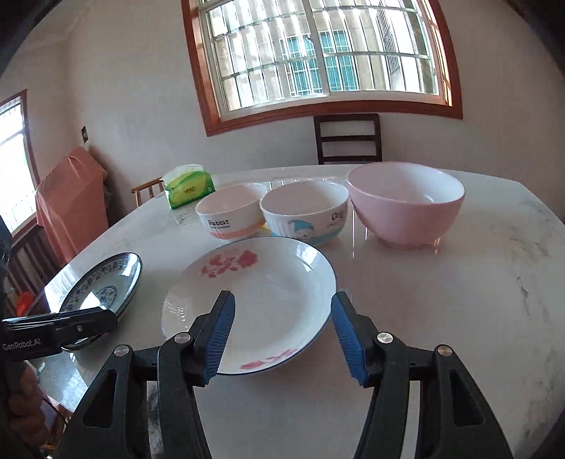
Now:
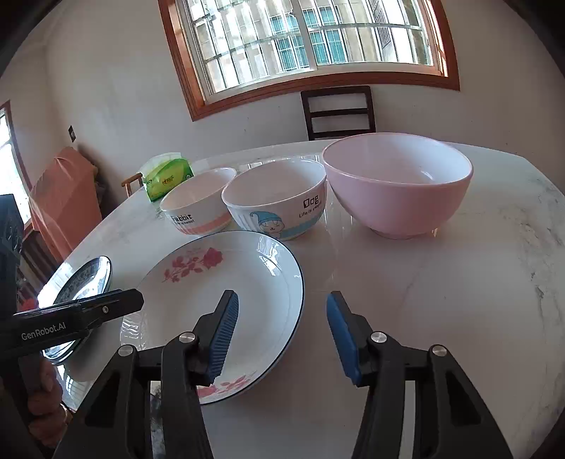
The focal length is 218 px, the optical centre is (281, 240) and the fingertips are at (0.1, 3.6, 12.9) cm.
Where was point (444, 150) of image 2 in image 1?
[444, 178]
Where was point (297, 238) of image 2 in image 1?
[323, 245]
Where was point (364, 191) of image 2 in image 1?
[379, 207]
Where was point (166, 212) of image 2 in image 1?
[203, 216]
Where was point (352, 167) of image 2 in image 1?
[371, 189]
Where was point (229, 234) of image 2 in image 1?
[264, 239]
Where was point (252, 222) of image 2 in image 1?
[289, 229]
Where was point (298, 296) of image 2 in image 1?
[331, 292]
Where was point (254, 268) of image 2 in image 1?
[288, 269]
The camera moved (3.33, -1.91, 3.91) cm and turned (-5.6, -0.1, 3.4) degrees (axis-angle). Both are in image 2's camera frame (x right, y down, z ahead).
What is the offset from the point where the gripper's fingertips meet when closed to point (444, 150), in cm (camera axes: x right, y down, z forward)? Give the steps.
In image 1: (444, 178)
Lens distortion: too large to triangulate
Depth ≈ 16.5 cm
Right of the camera ≈ 17.1 cm
Down from the camera ≈ -9.4 cm
Offset = (right, down, depth) − fingertips = (17.1, -9.4, 16.5) − (0.1, 3.6, 12.9) = (17.0, -13.0, 3.6) cm
Between the fingers? no
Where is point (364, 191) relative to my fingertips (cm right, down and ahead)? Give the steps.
In image 1: (379, 207)
Lens distortion: too large to triangulate
Depth ≈ 14.6 cm
Right of the camera ≈ 6.0 cm
Down from the camera ≈ -3.5 cm
Offset = (right, down, depth) − fingertips = (6.0, -3.5, 14.6) − (0.1, 3.6, 12.9) = (5.9, -7.1, 1.7) cm
Between the fingers? no
